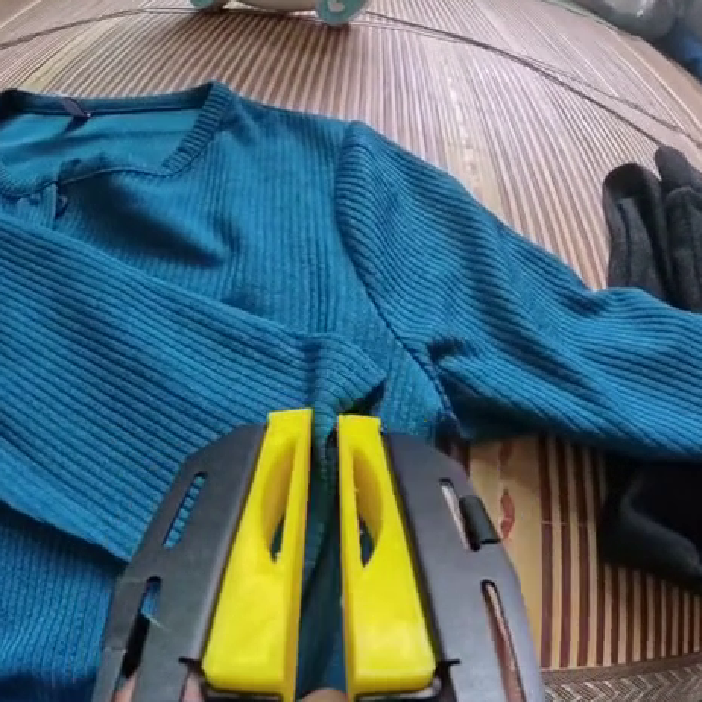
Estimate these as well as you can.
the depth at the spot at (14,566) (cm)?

13.1cm

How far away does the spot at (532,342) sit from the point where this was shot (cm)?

19.8cm

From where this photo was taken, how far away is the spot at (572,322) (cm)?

22.4cm

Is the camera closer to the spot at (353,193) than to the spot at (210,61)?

yes

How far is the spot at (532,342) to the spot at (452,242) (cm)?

7.8cm

